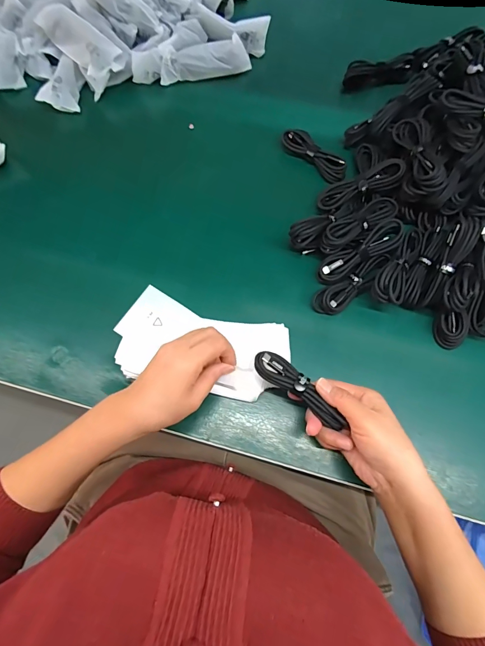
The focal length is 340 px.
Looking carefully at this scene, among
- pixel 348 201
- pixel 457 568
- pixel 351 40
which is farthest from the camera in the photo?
pixel 351 40

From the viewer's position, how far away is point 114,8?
543 mm

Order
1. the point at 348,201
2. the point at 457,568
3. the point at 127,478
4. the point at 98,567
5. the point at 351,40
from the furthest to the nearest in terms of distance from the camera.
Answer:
the point at 351,40 → the point at 348,201 → the point at 127,478 → the point at 457,568 → the point at 98,567

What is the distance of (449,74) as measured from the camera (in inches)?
18.75

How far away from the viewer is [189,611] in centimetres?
18.9

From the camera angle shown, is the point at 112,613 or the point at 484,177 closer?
the point at 112,613

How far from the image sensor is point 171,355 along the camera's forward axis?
12.59 inches

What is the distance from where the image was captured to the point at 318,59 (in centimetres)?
56.9

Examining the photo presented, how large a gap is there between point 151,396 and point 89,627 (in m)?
0.16

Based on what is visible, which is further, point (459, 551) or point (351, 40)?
point (351, 40)

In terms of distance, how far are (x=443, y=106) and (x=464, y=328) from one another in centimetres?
27.4

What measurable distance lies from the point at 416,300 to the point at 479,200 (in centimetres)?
15.1

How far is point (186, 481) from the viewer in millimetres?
367

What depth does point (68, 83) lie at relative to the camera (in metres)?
0.53

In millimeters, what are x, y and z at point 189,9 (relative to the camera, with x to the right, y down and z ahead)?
(-89, -528, 577)

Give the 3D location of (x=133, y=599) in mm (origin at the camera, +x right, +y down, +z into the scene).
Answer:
(-61, 155, 189)

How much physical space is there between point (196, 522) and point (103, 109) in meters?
0.61

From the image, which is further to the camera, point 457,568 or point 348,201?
point 348,201

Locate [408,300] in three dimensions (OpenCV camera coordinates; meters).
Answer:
(0.196, -0.026, 0.403)

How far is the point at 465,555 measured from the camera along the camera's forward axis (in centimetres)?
28.9

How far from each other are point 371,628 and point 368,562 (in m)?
0.25

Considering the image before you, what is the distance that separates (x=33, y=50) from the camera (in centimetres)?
54.7

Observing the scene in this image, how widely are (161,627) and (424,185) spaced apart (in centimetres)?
47.0
